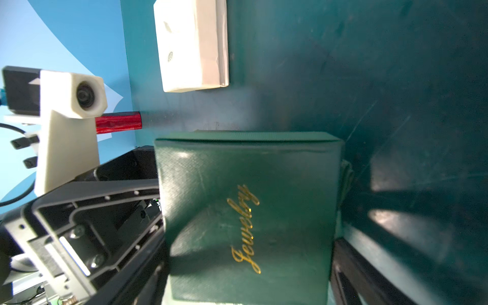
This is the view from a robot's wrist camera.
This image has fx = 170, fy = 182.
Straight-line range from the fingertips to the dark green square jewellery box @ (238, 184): 4 cm.
